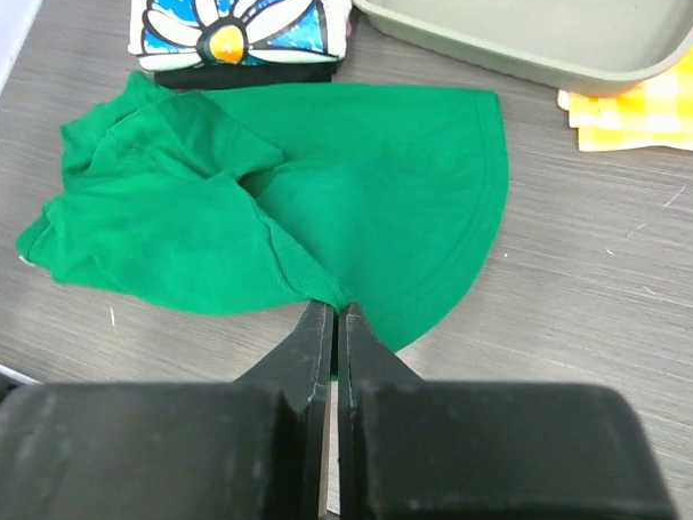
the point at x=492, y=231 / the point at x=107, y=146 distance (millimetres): 441
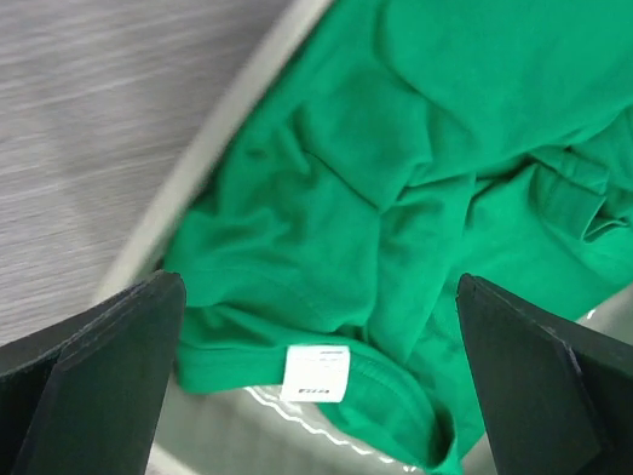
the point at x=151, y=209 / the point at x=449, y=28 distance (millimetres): 146
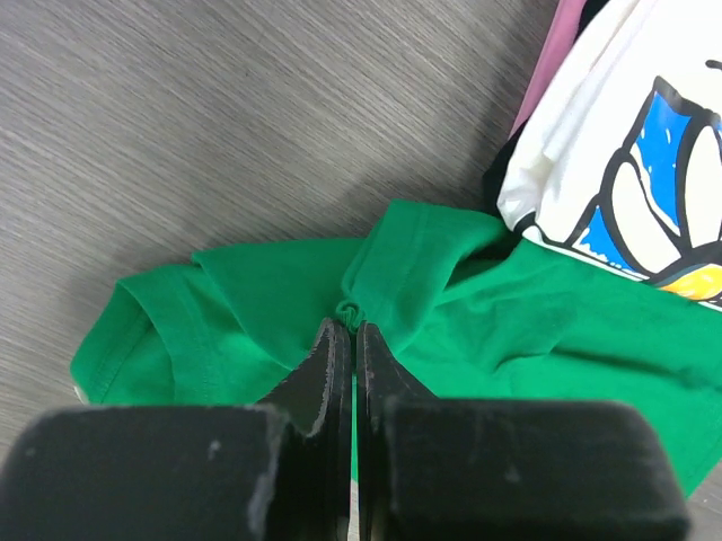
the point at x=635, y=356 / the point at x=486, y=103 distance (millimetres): 252
